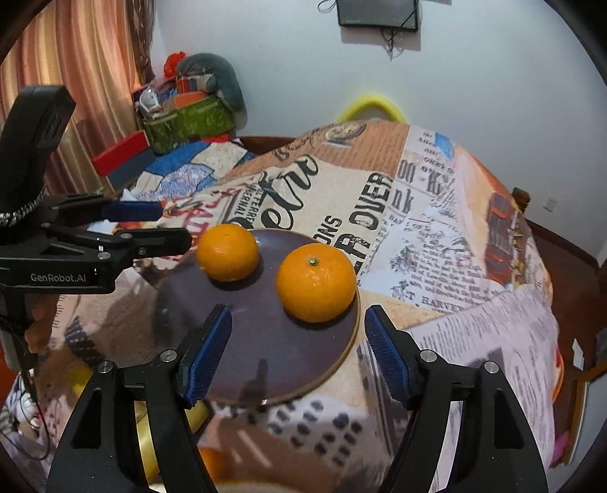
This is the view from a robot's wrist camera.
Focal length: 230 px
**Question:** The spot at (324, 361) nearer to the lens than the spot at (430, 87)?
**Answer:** Yes.

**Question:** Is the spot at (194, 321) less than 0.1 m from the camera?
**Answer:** No.

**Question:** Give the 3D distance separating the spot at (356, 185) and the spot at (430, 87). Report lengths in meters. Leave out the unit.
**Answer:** 1.056

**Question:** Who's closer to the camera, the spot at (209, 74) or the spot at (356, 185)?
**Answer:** spot at (356, 185)

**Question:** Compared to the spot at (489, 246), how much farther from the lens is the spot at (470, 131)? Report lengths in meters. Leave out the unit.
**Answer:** 0.623

